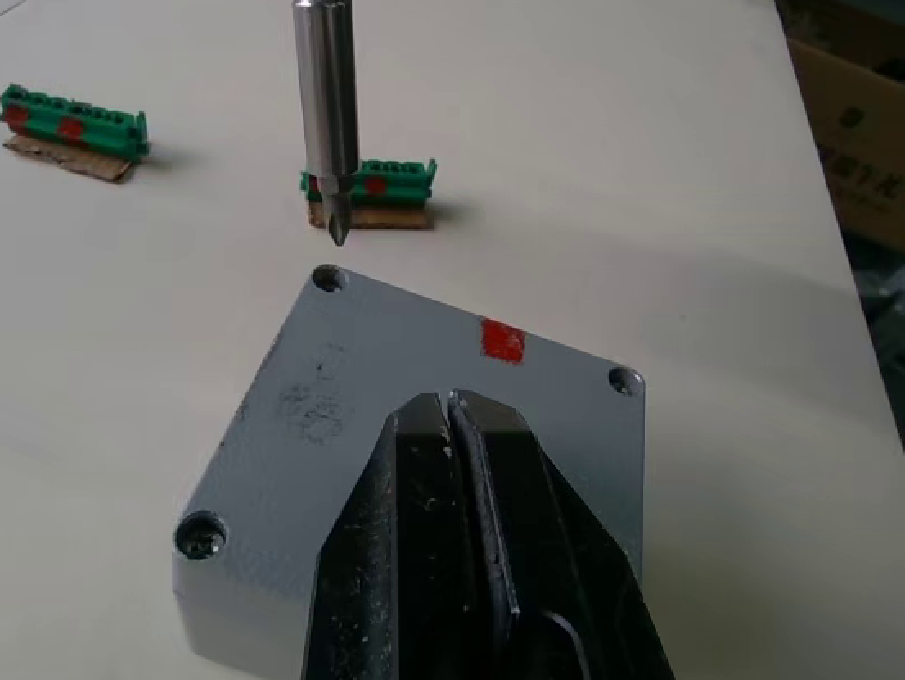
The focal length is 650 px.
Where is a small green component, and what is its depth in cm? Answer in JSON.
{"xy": [45, 117], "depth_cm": 22.0}
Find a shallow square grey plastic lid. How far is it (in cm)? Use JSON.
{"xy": [360, 343], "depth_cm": 13.1}
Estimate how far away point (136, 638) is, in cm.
14.1
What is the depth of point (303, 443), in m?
0.12
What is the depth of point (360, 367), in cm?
12.8
